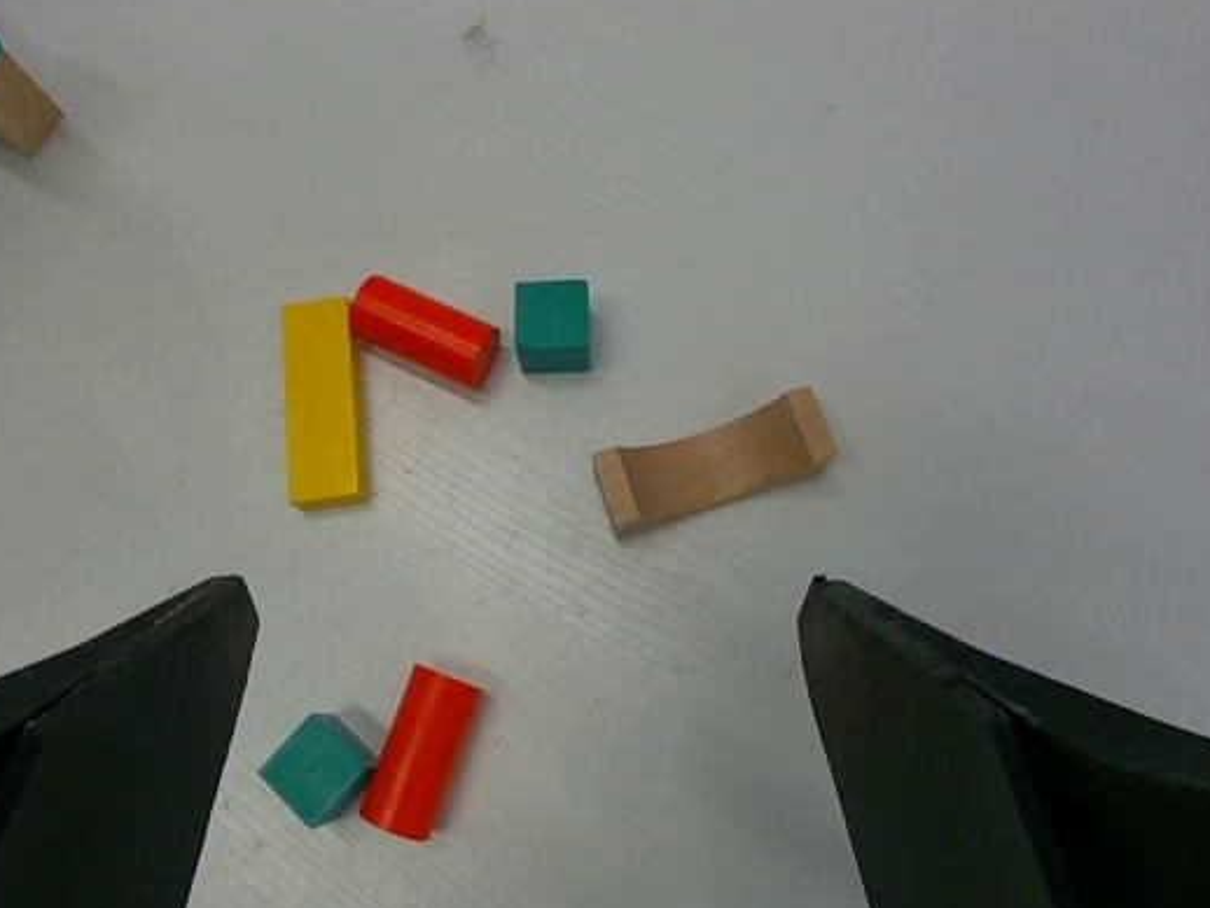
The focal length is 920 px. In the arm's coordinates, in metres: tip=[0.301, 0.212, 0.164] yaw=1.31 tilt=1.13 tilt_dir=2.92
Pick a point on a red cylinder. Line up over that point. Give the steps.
Red cylinder: at (412, 778)
Going straight down, the gripper lands at: (567, 663)
Offset right in the image ≈ -0.047 m
Offset up in the image ≈ -0.035 m
Image right, in the arm's axes = (cos(yaw), sin(yaw)) = (cos(1.31), sin(1.31)) = (0.258, 0.966)
Image up, in the arm's axes = (-sin(yaw), cos(yaw)) = (-0.966, 0.258)
Move = offset right × image right + offset up × image up = -0.047 × (0.258, 0.966) + (-0.035) × (-0.966, 0.258) = (0.022, -0.054) m
Goal = tip + move = (0.301, 0.212) + (0.022, -0.054) = (0.323, 0.158) m
Length of the move = √(0.022² + (-0.054)²) = 0.058 m
Lined up before the move (within 0.02 m)? 0.058 ≥ 0.02, so no
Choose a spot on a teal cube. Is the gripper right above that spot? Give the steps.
Teal cube: at (323, 764)
Going straight down, the gripper lands at: (567, 663)
Offset right in the image ≈ -0.074 m
Offset up in the image ≈ -0.031 m
Image right, in the arm's axes = (cos(yaw), sin(yaw)) = (cos(1.31), sin(1.31)) = (0.258, 0.966)
Image up, in the arm's axes = (-sin(yaw), cos(yaw)) = (-0.966, 0.258)
Move = offset right × image right + offset up × image up = -0.074 × (0.258, 0.966) + (-0.031) × (-0.966, 0.258) = (0.011, -0.079) m
Goal = tip + move = (0.301, 0.212) + (0.011, -0.079) = (0.312, 0.133) m
Length of the move = √(0.011² + (-0.079)²) = 0.080 m
Lined up (within 0.02 m)? 0.080 ≥ 0.02, so no
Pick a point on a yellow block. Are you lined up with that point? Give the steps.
Yellow block: at (323, 367)
Going straight down, the gripper lands at: (567, 663)
Offset right in the image ≈ -0.084 m
Offset up in the image ≈ 0.103 m
Image right, in the arm's axes = (cos(yaw), sin(yaw)) = (cos(1.31), sin(1.31)) = (0.258, 0.966)
Image up, in the arm's axes = (-sin(yaw), cos(yaw)) = (-0.966, 0.258)
Move = offset right × image right + offset up × image up = -0.084 × (0.258, 0.966) + 0.103 × (-0.966, 0.258) = (-0.121, -0.055) m
Goal = tip + move = (0.301, 0.212) + (-0.121, -0.055) = (0.180, 0.157) m
Length of the move = √((-0.121)² + (-0.055)²) = 0.133 m
Lined up (within 0.02 m)? 0.133 ≥ 0.02, so no
